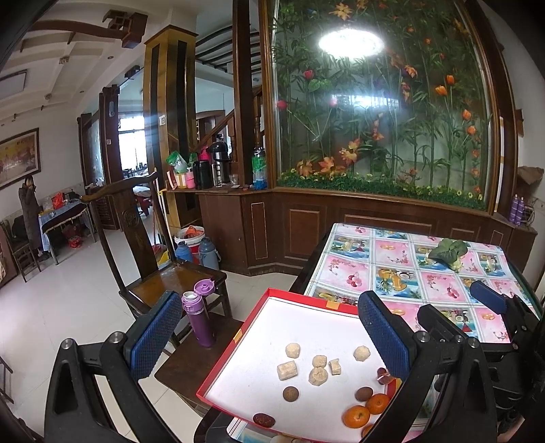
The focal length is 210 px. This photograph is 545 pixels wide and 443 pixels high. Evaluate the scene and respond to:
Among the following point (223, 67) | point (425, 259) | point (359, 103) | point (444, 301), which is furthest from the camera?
point (223, 67)

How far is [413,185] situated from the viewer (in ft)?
3.63

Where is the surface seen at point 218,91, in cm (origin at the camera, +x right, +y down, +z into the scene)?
(-103.7, -280.4, 348.1)

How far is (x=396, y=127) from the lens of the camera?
1038mm

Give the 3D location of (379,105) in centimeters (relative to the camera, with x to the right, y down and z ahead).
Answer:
(68.8, -79.0, 102.6)

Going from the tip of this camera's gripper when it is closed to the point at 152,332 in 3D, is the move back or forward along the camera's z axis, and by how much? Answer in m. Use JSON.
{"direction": "back", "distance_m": 0.061}

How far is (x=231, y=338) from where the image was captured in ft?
1.83

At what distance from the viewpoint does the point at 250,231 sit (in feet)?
4.92

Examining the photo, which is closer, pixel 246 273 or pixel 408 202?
pixel 408 202

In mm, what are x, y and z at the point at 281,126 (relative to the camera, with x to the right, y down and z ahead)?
(78, -726, 1343)

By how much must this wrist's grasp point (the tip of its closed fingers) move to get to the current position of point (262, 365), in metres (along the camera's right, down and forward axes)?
(-0.011, 0.157, 0.126)

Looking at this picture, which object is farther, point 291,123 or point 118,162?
point 118,162

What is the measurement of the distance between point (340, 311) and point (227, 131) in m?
1.71

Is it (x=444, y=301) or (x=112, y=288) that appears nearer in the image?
(x=444, y=301)

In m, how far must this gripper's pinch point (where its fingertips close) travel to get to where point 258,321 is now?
0.24

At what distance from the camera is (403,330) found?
66 millimetres

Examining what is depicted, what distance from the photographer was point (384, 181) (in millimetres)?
1184

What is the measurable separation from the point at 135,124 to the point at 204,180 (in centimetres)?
284.6

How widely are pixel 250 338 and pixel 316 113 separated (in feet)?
4.43

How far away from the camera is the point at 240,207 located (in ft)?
4.61

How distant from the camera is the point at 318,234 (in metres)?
1.43

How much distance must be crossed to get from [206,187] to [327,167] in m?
0.90

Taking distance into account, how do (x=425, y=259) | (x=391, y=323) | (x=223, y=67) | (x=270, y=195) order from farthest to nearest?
(x=223, y=67), (x=270, y=195), (x=425, y=259), (x=391, y=323)

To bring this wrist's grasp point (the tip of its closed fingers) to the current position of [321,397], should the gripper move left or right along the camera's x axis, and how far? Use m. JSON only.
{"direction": "right", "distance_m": 0.067}

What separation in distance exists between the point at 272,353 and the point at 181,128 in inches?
78.19

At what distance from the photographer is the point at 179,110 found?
161.2 cm

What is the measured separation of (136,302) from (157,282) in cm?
15.1
